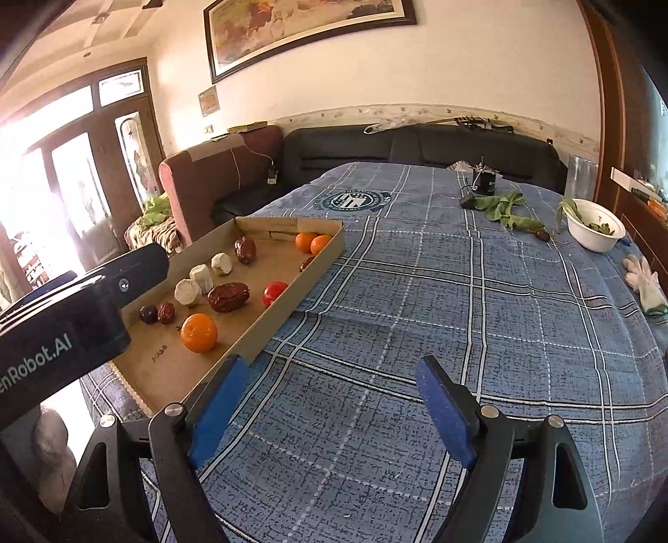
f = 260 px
**Quick check: the date seen at (228,296) wider than 0.01 m? Return a boolean.**
True

**Between the red tomato seen at (272,287) and the blue cloth seen at (330,449), how far is it (m)?**
They're about 0.157 m apart.

**Hey, which is nearer the camera, the blue cloth or the red tomato?**
The blue cloth is in front.

